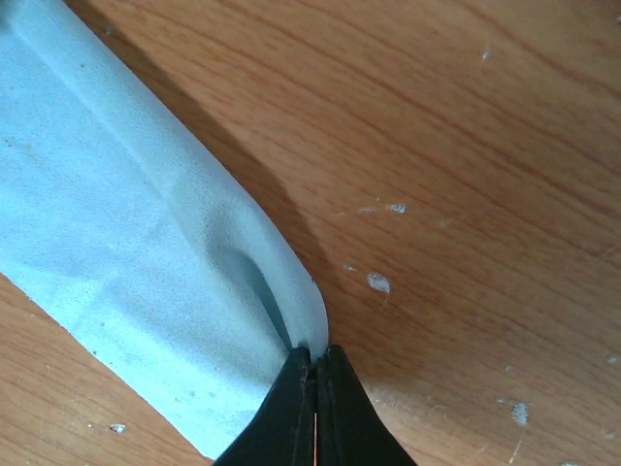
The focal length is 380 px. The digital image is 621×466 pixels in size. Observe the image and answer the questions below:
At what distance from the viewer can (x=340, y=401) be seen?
0.218 feet

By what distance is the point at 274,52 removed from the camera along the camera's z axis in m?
0.080

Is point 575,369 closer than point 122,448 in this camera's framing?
Yes

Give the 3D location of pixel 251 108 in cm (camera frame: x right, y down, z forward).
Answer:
(-1.3, -2.7, 8.4)

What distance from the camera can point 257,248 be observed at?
9.0cm

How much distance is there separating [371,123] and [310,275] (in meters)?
0.037

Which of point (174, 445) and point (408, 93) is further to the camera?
point (174, 445)

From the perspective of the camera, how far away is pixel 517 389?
0.091 metres

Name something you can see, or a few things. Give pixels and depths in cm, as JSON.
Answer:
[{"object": "cloth", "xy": [106, 222], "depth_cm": 9.7}]

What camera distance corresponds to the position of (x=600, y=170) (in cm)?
7.7

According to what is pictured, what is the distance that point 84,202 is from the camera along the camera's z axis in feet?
0.316

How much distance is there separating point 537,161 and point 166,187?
8.3 cm

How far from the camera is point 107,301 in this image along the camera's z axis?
103 millimetres

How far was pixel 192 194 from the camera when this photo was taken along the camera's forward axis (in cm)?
8.9

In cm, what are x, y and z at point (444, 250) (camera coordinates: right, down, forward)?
(3.0, 0.4, 8.6)

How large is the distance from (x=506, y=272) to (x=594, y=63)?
0.045 m

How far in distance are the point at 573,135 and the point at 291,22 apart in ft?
0.204
